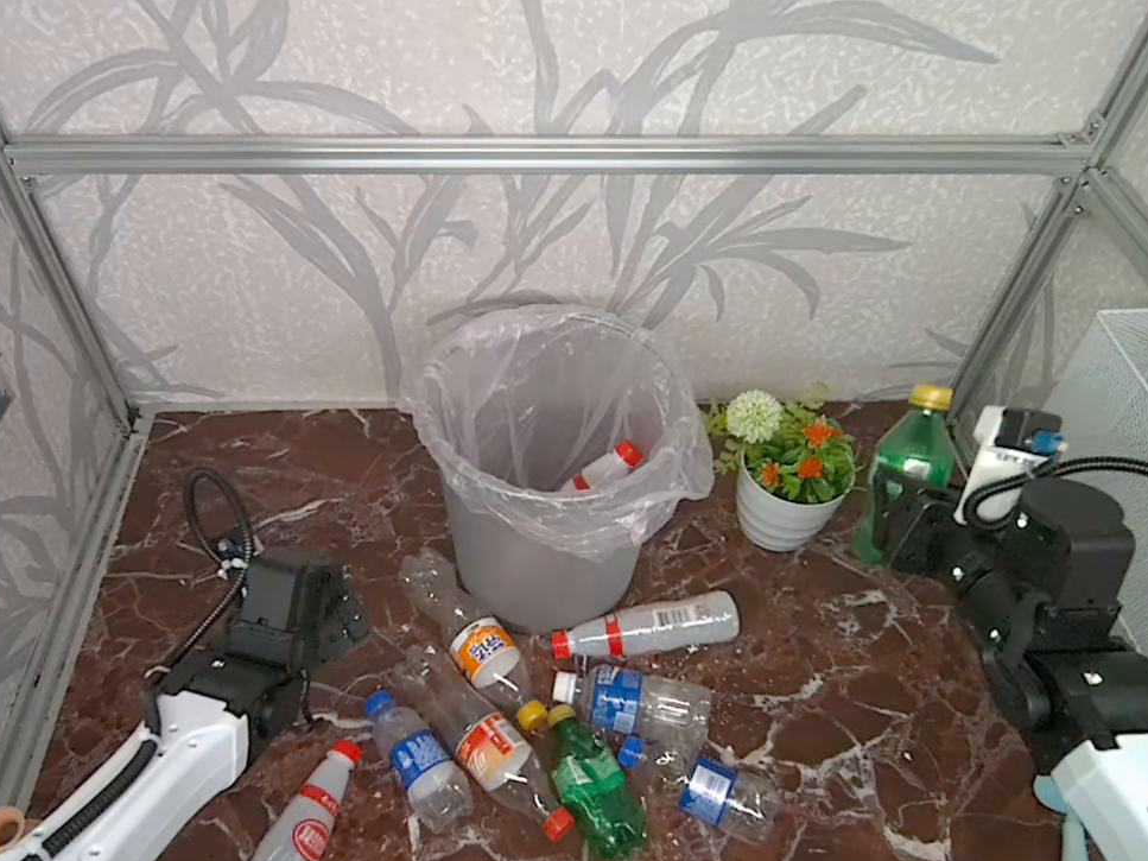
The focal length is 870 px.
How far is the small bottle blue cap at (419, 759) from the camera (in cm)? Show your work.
Edges: (380, 688), (458, 830)
Actual size ~ 16.9 cm
Size in pixels = sqrt((458 - 380)**2 + (830 - 688)**2) = 162 px
Depth = focal length * actual size / size in pixels = 870 * 16.9 / 162 = 90.8 cm
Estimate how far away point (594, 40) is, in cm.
89.2
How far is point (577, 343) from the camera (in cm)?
94.4
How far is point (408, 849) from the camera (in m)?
0.853
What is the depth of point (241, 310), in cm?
114.7
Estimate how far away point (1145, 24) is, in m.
0.869
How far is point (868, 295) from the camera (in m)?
1.143
